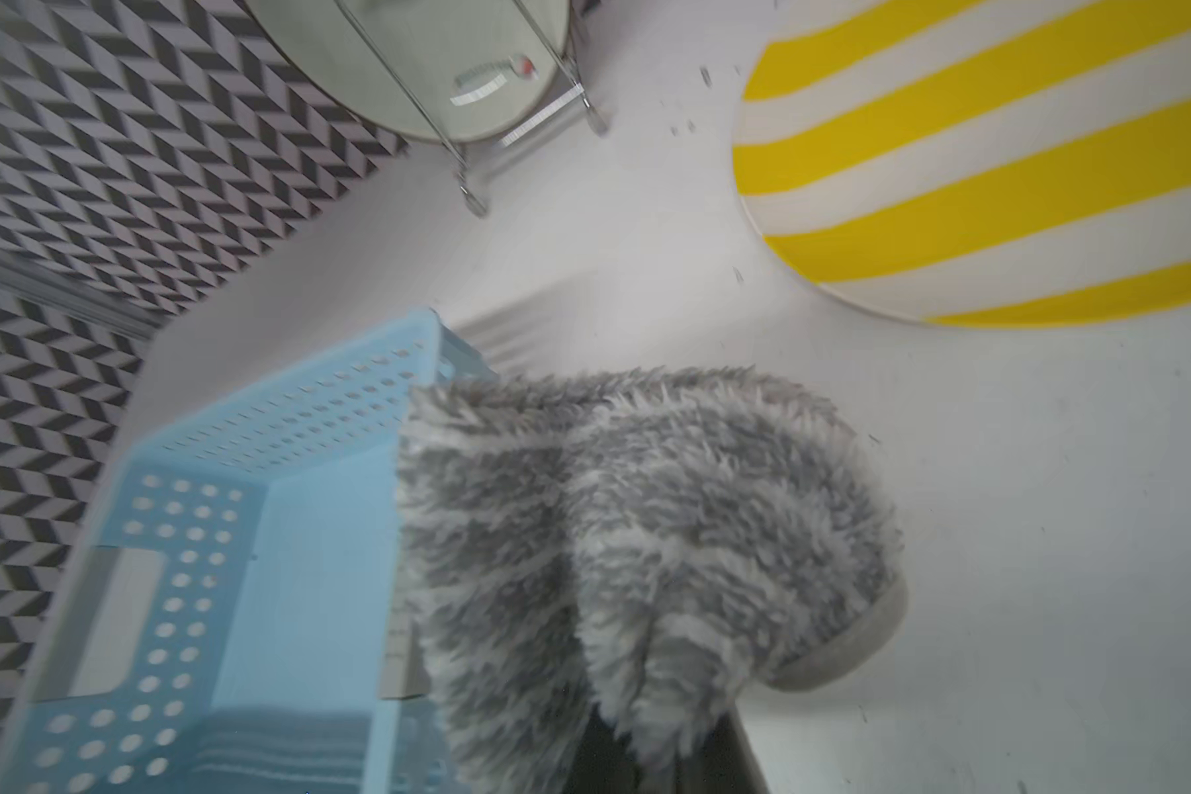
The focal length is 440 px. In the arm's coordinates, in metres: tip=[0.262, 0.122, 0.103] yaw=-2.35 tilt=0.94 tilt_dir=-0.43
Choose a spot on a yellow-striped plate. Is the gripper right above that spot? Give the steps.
Yellow-striped plate: at (994, 172)
Where the gripper would land: (732, 640)
Offset right in the picture ~ 0.128 m
Offset up in the picture ~ 0.172 m
Picture right, in the arm's axes = (cos(yaw), sin(yaw)) = (cos(-2.35), sin(-2.35)) = (-0.703, -0.711)
Picture up, in the arm's axes = (-sin(yaw), cos(yaw)) = (0.711, -0.703)
Move = offset right * picture right + offset up * picture up = 0.128 * (-0.703, -0.711) + 0.172 * (0.711, -0.703) = (0.032, -0.212) m
Target = tip + move = (0.262, 0.122) + (0.032, -0.212) = (0.294, -0.090) m
Length of the move = sqrt(0.032**2 + (-0.212)**2) = 0.214 m
Lined up (within 0.02 m)? 0.214 >= 0.02, so no
